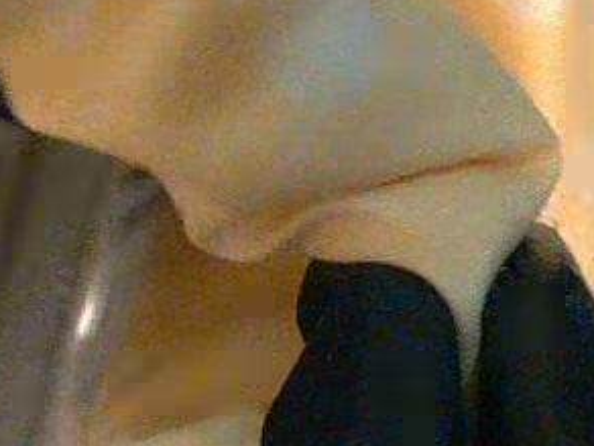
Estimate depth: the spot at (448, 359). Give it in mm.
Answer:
It's 67 mm away.
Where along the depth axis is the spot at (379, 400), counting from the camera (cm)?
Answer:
Its depth is about 6.2 cm.
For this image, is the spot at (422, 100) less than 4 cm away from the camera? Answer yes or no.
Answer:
no
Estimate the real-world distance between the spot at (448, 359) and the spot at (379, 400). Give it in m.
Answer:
~0.008 m
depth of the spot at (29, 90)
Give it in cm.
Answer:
Roughly 8.1 cm from the viewpoint.
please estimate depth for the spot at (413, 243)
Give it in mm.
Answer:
Approximately 73 mm.
